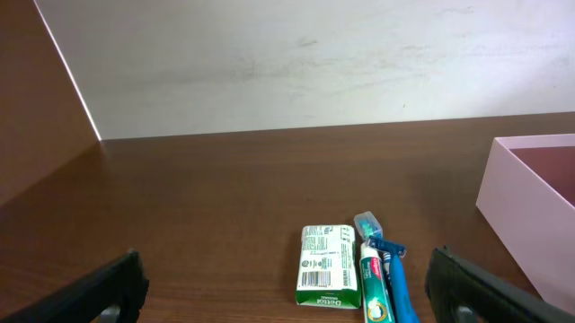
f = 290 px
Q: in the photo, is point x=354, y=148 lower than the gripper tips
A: No.
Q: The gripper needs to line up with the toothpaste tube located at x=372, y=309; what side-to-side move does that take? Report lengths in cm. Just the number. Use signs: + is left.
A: -7.1
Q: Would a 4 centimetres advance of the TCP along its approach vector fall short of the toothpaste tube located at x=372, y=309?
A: Yes.
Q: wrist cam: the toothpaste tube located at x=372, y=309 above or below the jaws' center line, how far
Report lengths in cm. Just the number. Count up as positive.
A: -14.4
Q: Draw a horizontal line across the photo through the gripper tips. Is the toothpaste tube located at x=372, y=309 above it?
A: No.
